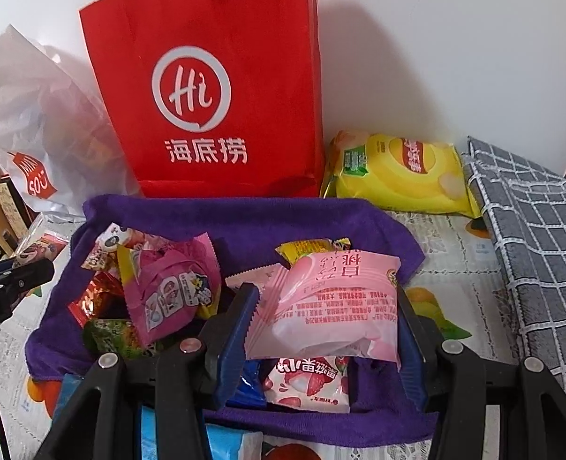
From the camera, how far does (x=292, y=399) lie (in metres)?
0.180

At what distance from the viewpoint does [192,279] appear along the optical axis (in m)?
0.220

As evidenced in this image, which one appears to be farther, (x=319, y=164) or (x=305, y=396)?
(x=319, y=164)

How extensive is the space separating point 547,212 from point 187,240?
1.466 feet

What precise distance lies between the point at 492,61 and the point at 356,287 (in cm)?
37.0

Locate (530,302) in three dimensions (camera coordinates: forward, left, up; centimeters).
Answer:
(16.9, -20.2, -6.5)

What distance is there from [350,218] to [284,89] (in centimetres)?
13.8

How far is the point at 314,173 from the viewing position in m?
0.278

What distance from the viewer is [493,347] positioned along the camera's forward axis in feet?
0.606

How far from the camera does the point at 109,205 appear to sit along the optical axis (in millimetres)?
317

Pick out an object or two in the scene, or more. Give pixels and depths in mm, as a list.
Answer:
- strawberry packet [311,381]: 182 mm
- whole yellow chip bag [400,175]: 293 mm
- pink pouch [335,302]: 100 mm
- checked cloth [564,264]: 199 mm

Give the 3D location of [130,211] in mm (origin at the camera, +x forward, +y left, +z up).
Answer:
(321, 190, 21)

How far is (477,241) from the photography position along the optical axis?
0.264m

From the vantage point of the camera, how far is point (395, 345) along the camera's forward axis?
3.42 inches

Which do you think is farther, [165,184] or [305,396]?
[165,184]

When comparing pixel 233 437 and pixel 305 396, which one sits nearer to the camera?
pixel 233 437

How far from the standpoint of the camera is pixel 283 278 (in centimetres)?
12.2

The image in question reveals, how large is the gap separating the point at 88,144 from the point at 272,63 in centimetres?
26.0
